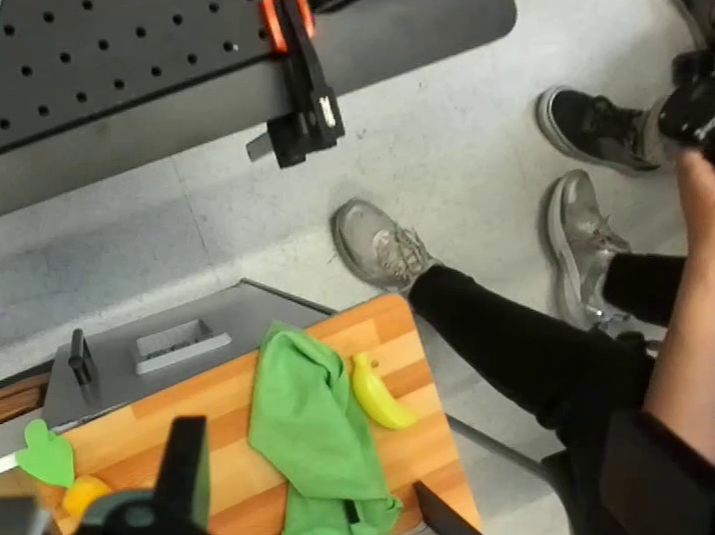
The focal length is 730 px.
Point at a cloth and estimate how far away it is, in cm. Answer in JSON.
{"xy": [307, 427], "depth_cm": 71.6}
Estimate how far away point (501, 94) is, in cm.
132.9
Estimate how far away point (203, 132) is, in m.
0.531
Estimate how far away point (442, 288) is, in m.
1.094
